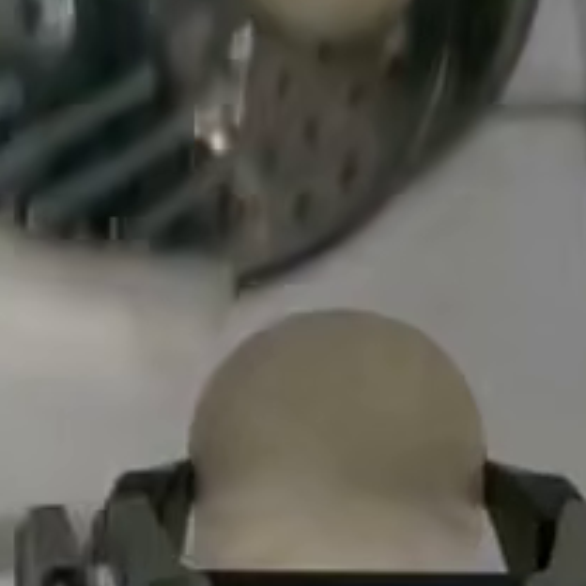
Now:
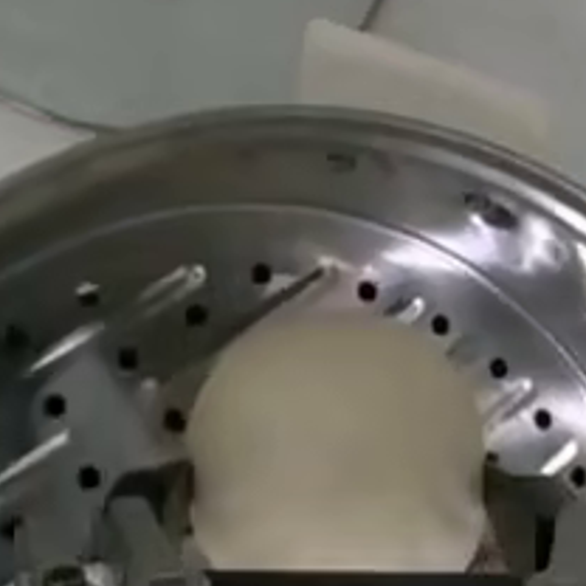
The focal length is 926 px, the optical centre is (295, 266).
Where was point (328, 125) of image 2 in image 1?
out of view
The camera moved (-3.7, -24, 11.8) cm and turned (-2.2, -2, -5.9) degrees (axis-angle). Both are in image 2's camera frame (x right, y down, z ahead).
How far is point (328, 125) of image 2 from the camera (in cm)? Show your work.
Same point in image 1: out of view, so can't triangulate
Estimated depth ≈ 25.1 cm
